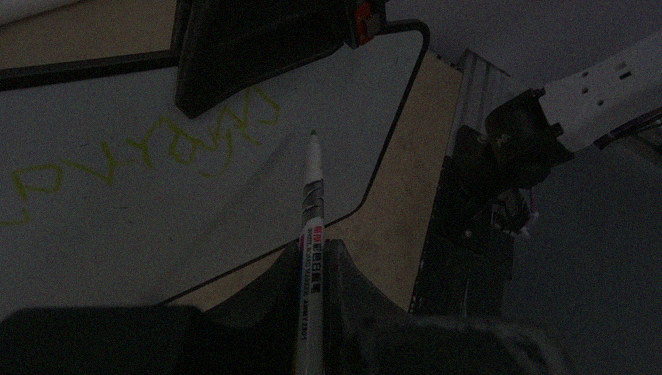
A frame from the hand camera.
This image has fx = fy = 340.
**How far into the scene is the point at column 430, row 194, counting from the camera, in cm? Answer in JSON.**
{"result_cm": 44.8}

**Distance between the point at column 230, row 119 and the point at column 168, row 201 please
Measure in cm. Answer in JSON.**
{"result_cm": 6.1}

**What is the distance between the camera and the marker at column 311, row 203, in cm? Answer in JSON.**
{"result_cm": 14.8}

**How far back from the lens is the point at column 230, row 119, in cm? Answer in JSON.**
{"result_cm": 17.7}

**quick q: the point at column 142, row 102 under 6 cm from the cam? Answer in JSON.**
{"result": false}

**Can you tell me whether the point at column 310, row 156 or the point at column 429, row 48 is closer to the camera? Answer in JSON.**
{"result": "point at column 310, row 156"}

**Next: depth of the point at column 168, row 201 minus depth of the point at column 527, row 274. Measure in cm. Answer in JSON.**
{"result_cm": -24.4}

